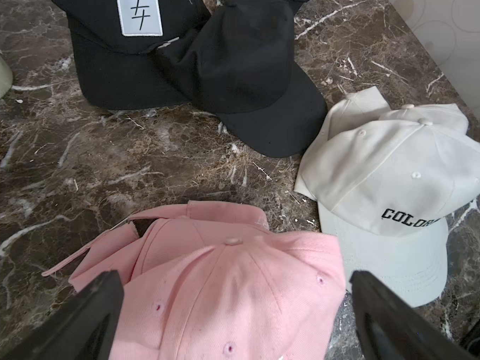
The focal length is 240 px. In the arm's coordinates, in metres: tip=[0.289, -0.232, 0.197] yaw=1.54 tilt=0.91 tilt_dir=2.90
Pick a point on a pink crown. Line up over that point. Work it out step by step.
Pink crown: at (228, 307)
Spot straight below the gripper: (206, 272)
Offset right in the picture ≈ 0.013 m
Offset up in the picture ≈ -0.019 m
Picture right, in the arm's axes = (cos(yaw), sin(yaw)) = (cos(1.54), sin(1.54)) = (0.031, 1.000)
Picture up, in the arm's axes = (-sin(yaw), cos(yaw)) = (-1.000, 0.031)
Move = offset right × picture right + offset up × picture up = 0.013 × (0.031, 1.000) + (-0.019) × (-1.000, 0.031) = (0.019, 0.012) m
New position = tip + move = (0.289, -0.232) + (0.019, 0.012) = (0.308, -0.220) m
Distance to move = √(0.019² + 0.012²) = 0.022 m
Already lined up (within 0.02 m)? 0.022 ≥ 0.02, so no
